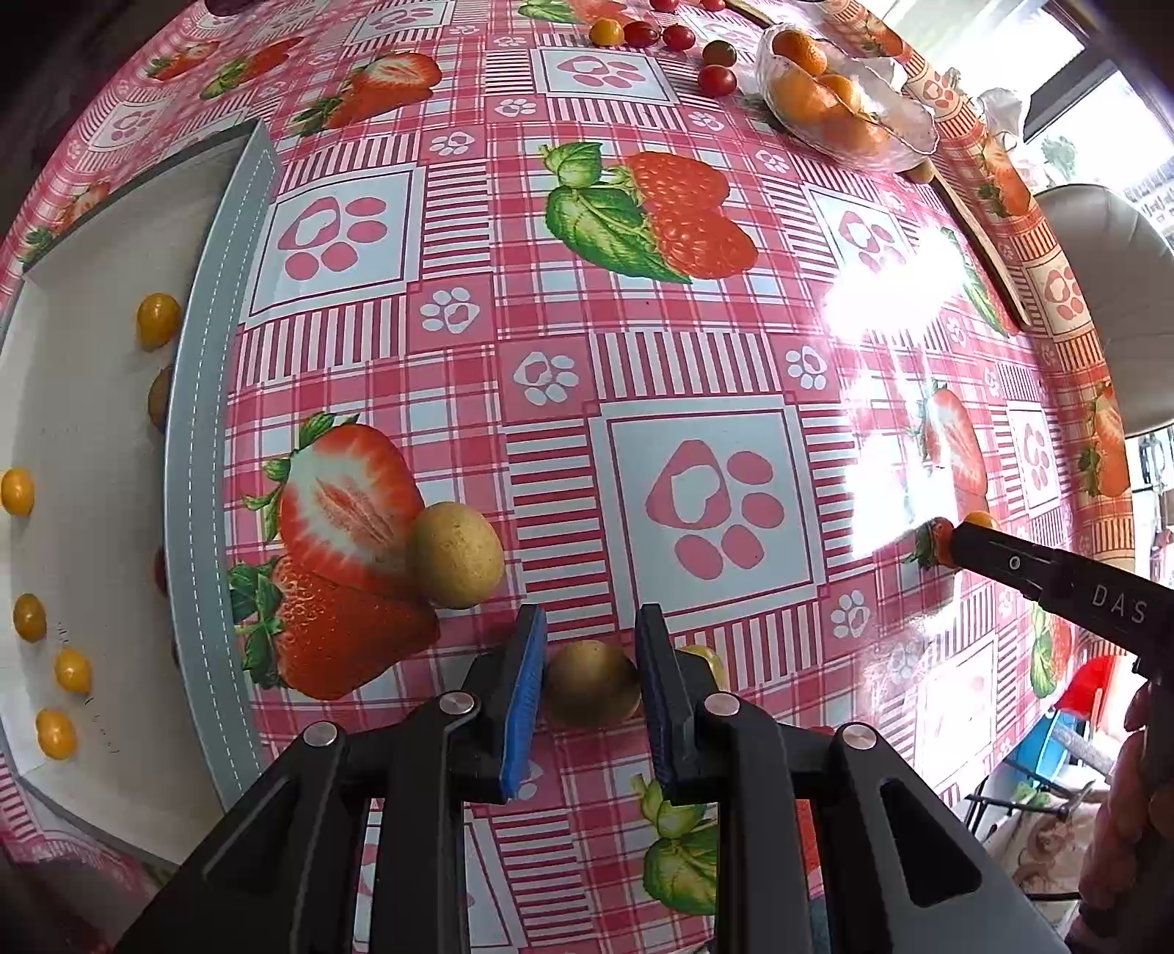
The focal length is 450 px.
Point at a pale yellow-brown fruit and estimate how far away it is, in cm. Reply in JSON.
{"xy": [456, 555], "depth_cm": 10.3}
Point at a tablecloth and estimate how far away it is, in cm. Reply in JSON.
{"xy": [734, 366], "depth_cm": 14.8}
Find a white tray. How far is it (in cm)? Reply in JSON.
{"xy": [213, 366], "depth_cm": 10.5}
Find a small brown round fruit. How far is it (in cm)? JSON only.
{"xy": [593, 685], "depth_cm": 10.3}
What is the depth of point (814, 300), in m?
0.158
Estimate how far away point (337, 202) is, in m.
0.131
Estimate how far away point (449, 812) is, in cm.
5.1
